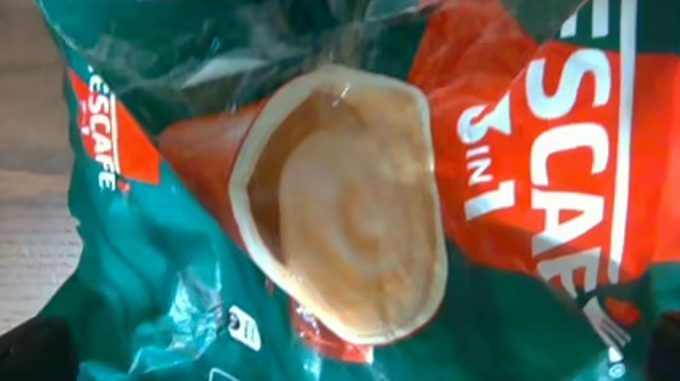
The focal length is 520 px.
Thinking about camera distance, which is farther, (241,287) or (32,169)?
(32,169)

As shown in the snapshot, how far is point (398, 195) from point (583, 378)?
0.246ft

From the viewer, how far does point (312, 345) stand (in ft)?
0.386

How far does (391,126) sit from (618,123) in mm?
63

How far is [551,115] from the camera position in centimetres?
11.9

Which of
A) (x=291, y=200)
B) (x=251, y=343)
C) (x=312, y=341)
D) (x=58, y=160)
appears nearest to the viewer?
(x=291, y=200)

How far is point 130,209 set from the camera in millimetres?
142

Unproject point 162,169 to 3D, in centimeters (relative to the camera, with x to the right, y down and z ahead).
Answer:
(-4.5, -0.5, 13.3)

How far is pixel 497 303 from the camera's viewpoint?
0.413 ft

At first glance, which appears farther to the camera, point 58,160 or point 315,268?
point 58,160

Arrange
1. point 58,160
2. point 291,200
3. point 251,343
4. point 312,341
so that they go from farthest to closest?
point 58,160
point 251,343
point 312,341
point 291,200

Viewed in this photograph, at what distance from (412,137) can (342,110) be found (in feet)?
0.052

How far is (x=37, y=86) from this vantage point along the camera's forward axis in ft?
0.608

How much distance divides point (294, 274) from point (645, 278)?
0.362 ft

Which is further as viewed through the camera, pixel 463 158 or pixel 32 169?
pixel 32 169

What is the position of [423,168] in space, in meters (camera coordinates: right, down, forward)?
(0.017, -0.005, 0.105)

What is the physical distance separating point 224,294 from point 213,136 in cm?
5.9

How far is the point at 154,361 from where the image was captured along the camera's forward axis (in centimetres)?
15.1

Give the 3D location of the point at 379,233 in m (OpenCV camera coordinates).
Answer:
(0.008, 0.008, 0.103)

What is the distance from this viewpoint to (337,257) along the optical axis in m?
0.100

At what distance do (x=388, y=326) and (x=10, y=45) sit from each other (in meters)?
0.163

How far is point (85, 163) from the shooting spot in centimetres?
14.7

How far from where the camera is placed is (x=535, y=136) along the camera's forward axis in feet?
0.396
